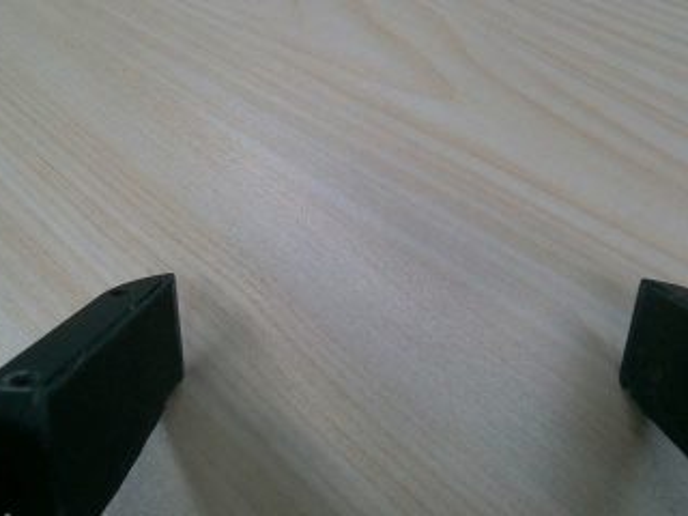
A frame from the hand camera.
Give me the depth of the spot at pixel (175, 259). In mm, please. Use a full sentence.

The spot at pixel (175, 259) is at a depth of 112 mm.

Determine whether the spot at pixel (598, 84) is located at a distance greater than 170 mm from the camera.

No.

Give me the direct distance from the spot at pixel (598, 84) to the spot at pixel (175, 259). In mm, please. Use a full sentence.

The vector from the spot at pixel (598, 84) to the spot at pixel (175, 259) has a length of 128 mm.

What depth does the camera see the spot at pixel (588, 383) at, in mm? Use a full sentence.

The z-distance from the camera to the spot at pixel (588, 383) is 97 mm.

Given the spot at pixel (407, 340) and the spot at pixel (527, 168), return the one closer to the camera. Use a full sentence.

From the camera's viewpoint, the closer of the spot at pixel (407, 340) and the spot at pixel (527, 168) is the spot at pixel (407, 340).

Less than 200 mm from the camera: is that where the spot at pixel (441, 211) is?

Yes.

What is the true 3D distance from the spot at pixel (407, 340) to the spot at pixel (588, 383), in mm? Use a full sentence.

A straight line from the spot at pixel (407, 340) to the spot at pixel (588, 383) would be 39 mm long.

